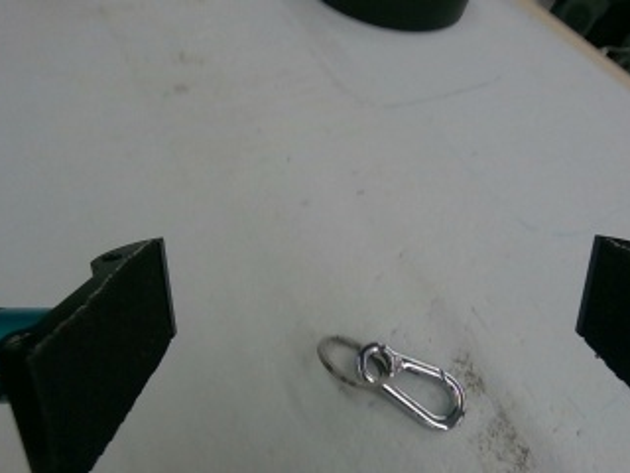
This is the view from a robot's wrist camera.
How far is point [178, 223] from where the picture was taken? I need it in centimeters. 20.7
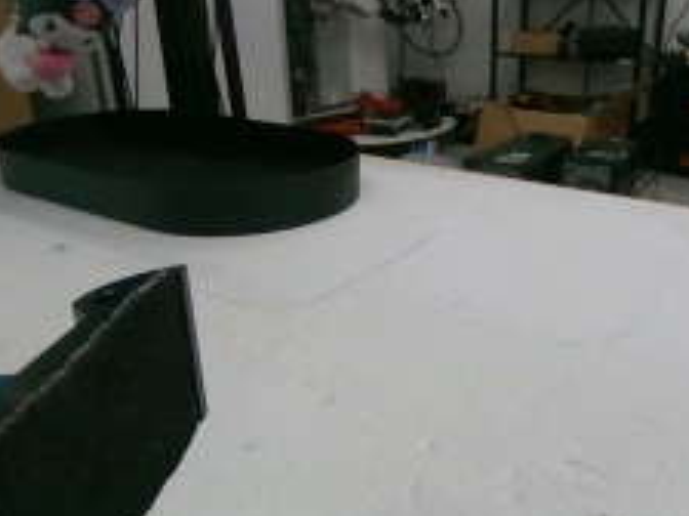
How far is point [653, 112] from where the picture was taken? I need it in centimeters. 262.0
